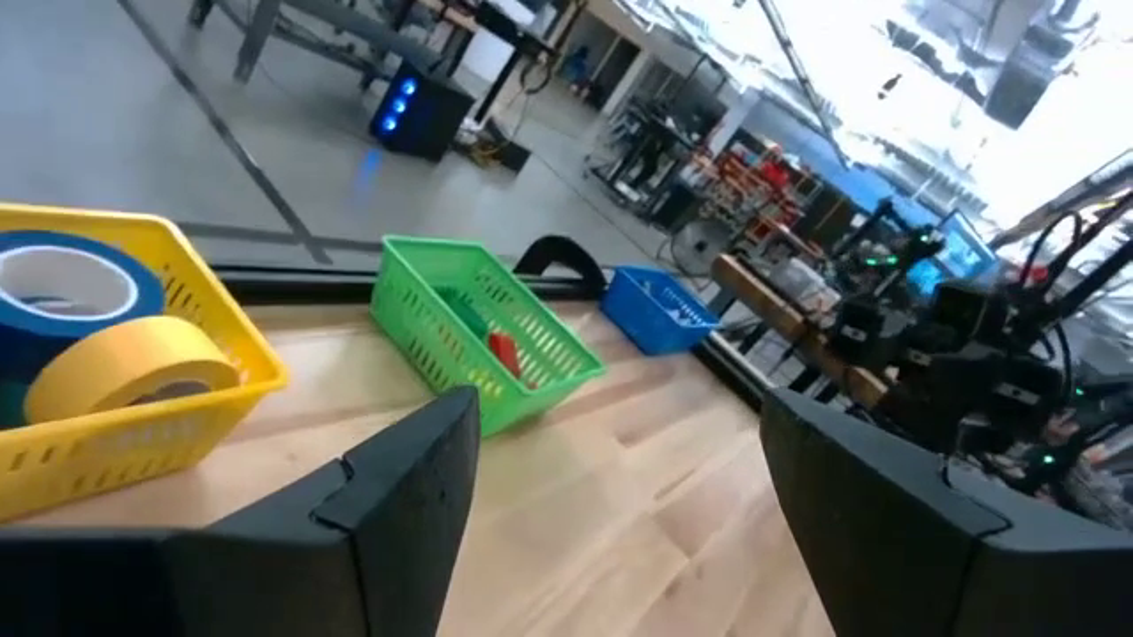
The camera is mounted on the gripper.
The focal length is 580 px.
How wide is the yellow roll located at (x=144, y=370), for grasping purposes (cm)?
2.9 centimetres
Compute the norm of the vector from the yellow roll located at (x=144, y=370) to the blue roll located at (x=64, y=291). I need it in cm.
6.2 centimetres
